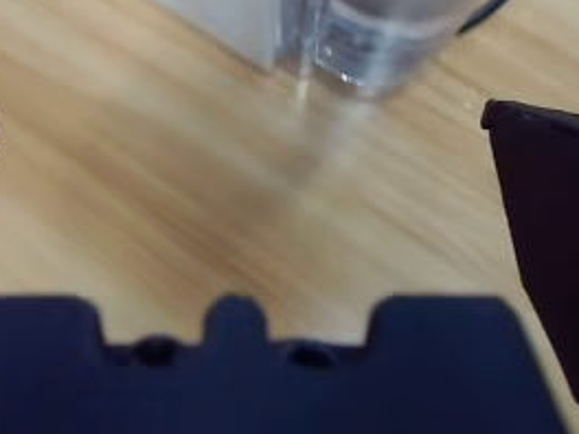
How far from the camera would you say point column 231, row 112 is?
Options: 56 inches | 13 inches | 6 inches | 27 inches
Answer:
13 inches
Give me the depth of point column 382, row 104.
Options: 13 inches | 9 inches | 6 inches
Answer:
13 inches
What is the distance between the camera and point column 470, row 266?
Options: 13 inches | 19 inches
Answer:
13 inches
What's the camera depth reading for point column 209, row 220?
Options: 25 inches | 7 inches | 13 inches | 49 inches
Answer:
13 inches
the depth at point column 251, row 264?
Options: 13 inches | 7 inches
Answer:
13 inches
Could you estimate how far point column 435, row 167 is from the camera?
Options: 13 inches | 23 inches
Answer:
13 inches
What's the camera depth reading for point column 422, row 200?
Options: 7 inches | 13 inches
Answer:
13 inches
